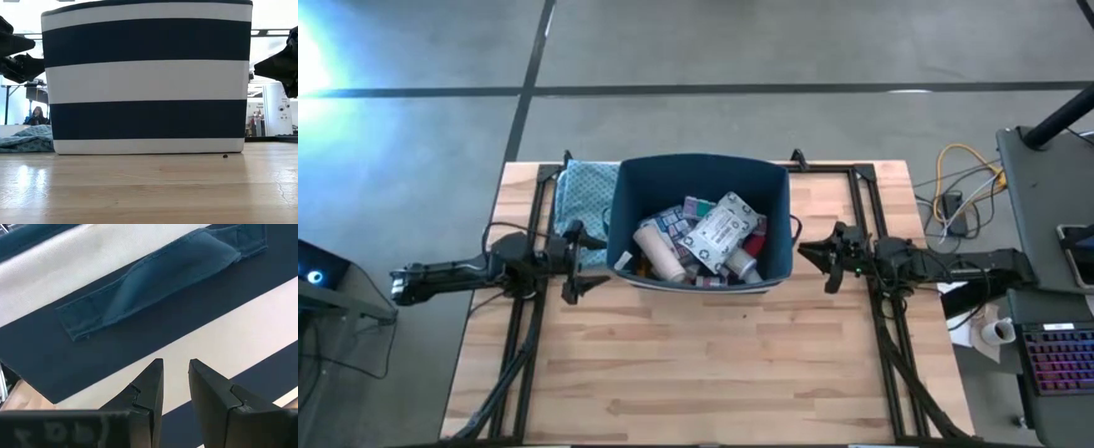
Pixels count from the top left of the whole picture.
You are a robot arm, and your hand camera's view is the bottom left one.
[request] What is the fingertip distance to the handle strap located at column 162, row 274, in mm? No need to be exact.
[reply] 53 mm
